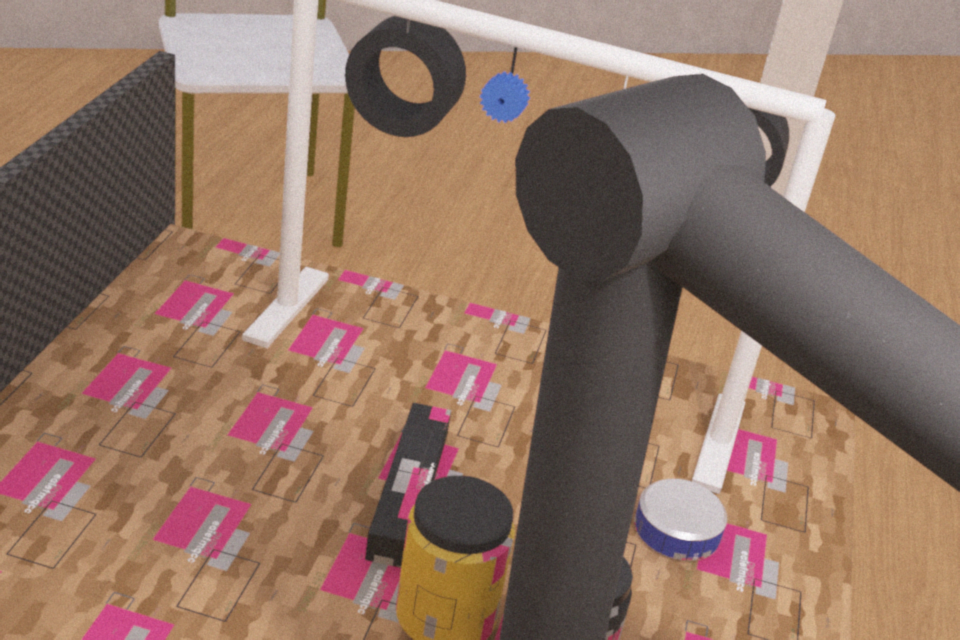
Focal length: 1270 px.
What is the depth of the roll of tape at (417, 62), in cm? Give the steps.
Real size ~ 12.3 cm
Opposite edges: (363, 117), (448, 32)
Size in pixels = sqrt((448 - 363)**2 + (117 - 32)**2) = 120 px
Depth = focal length * real size / size in pixels = 1270 * 12.3 / 120 = 130.2 cm
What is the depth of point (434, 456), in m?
1.227
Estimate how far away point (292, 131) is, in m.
1.320
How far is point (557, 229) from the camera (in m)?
0.660
